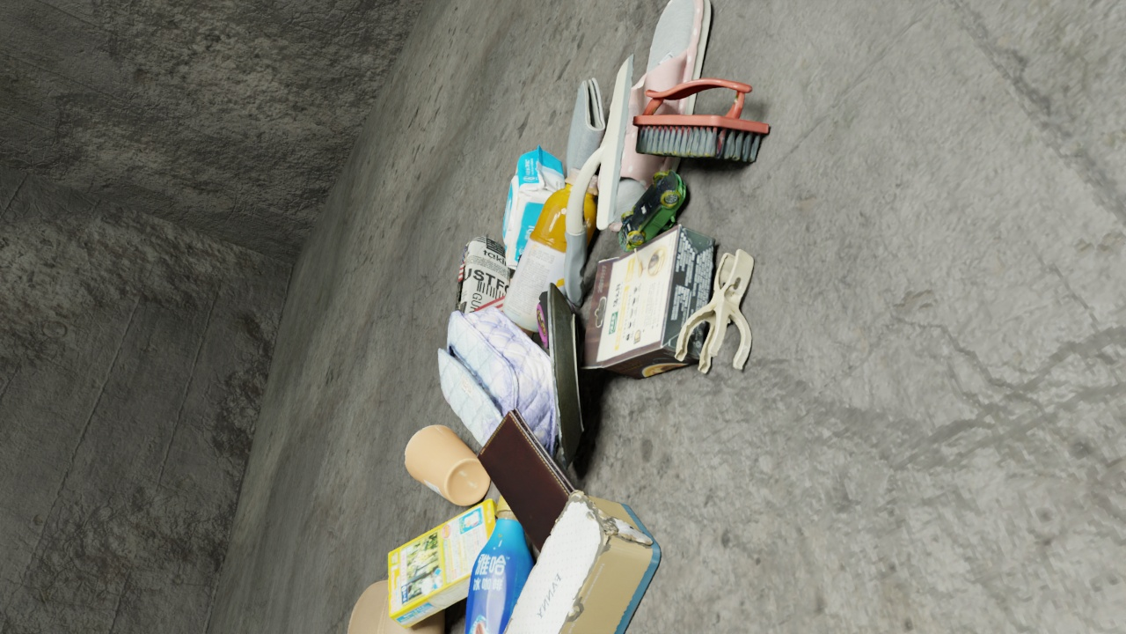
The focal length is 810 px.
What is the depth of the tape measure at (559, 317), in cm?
88.0
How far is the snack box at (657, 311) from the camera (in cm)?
72.4
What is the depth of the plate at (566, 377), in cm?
77.1
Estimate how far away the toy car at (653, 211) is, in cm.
78.6
